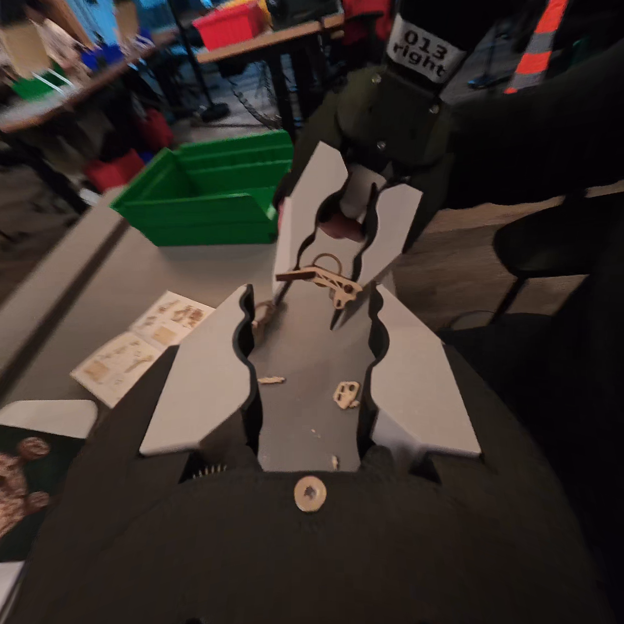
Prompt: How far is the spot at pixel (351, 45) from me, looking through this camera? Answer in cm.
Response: About 184.8 centimeters.

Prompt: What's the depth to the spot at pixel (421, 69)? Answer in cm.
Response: About 15.3 centimeters.

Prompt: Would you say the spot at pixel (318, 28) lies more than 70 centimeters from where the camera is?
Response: Yes.

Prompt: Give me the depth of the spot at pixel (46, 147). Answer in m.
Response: About 2.108 meters.

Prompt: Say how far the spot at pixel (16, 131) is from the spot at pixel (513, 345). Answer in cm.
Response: About 282.6 centimeters.

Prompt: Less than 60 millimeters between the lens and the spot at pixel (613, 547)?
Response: No.

